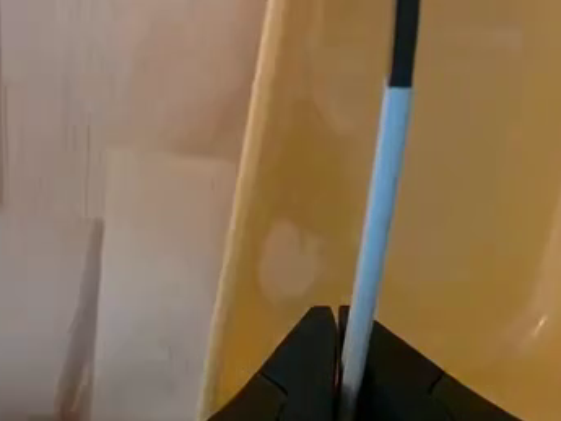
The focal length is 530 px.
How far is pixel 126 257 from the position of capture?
163 mm

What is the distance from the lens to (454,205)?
17.4 cm

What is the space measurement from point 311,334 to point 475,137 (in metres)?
0.110

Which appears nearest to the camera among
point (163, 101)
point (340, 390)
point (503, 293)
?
point (340, 390)

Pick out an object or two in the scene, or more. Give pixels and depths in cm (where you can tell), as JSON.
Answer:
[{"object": "slender white-handled utensil", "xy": [373, 252]}, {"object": "glossy yellow bin", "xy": [501, 187], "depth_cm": 17.5}]

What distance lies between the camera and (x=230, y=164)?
164 mm

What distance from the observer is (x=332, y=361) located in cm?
7.7

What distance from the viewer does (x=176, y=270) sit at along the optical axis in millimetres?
167

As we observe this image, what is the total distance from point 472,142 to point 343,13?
0.189 ft

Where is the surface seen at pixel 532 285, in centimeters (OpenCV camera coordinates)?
(8.9, 2.6, 18.2)

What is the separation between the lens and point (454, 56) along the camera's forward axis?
165mm

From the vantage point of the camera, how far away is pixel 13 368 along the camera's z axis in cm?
16.2

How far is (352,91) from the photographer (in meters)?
0.164

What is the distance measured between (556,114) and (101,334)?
0.164m

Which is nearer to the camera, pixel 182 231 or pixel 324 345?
pixel 324 345

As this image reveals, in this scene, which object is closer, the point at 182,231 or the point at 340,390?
the point at 340,390

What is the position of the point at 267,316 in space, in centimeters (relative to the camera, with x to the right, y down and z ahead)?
(-0.4, 3.5, 17.3)

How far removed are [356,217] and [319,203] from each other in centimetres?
1.3
